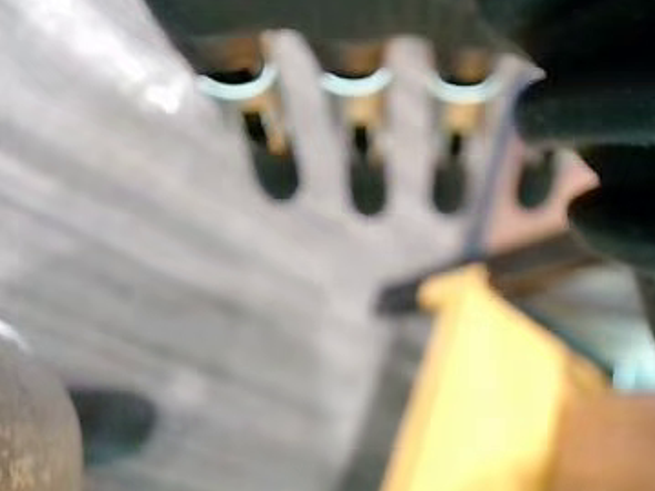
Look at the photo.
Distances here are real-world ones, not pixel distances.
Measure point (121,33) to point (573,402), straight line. 59.8 centimeters
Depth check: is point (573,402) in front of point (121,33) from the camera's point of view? yes
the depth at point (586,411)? 49.6 centimeters
